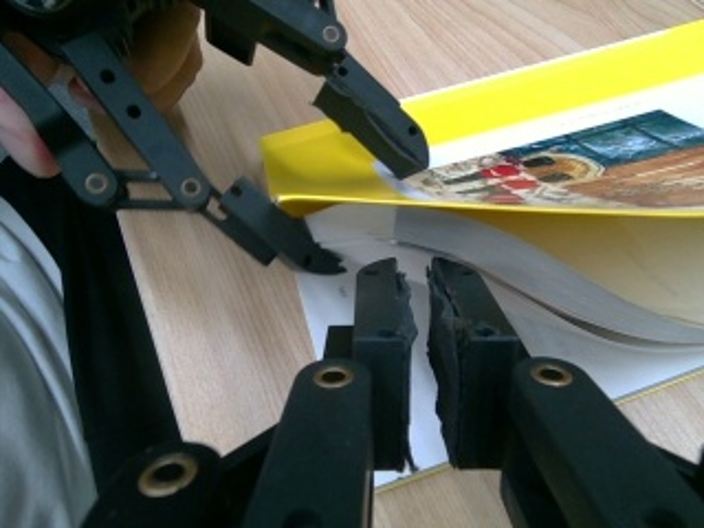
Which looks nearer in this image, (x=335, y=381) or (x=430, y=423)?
(x=335, y=381)

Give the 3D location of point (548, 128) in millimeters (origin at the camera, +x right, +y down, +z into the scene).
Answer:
(87, -60, 205)

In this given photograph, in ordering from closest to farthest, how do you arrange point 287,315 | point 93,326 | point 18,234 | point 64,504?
point 287,315, point 64,504, point 93,326, point 18,234

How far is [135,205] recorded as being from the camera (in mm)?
138

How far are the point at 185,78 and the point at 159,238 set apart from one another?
0.07 metres

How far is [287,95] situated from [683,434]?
216 millimetres

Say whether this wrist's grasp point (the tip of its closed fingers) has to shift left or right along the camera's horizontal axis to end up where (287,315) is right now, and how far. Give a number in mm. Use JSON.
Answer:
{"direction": "left", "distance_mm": 38}

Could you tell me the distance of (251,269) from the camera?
19.1 cm

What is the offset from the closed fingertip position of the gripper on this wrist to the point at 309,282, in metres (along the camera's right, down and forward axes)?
(-0.031, 0.001, 0.074)

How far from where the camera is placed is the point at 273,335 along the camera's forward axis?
6.98 inches

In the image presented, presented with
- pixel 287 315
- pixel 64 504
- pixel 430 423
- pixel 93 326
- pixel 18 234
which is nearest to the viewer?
pixel 430 423

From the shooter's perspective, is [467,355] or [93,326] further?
[93,326]

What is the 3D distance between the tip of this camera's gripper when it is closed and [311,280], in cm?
8.0

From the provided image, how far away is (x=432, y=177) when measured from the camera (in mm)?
188

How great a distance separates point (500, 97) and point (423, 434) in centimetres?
15.8

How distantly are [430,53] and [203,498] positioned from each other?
0.24 meters

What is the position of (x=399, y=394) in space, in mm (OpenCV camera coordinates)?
(8, 21, 75)

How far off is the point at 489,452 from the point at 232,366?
116mm

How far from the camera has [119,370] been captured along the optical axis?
0.24m

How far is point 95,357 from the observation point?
9.49 inches

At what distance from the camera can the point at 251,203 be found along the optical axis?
0.465ft

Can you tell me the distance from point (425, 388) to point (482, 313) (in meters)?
0.09

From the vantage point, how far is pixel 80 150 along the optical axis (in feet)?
0.41

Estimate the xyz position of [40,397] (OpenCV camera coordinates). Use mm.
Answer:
(-139, 60, 220)

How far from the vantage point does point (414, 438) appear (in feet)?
0.51

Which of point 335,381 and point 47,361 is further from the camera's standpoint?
point 47,361

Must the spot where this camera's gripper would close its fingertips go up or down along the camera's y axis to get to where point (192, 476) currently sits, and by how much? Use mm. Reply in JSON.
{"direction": "down", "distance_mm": 18}
